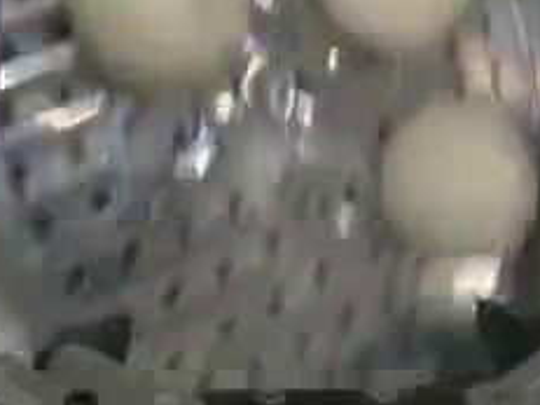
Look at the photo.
Tell me the distance from the camera to point 457,221.
33 centimetres.
Estimate how far from the lens point 363,33 is.
33 centimetres.
i need the depth for point 386,310
35 centimetres.
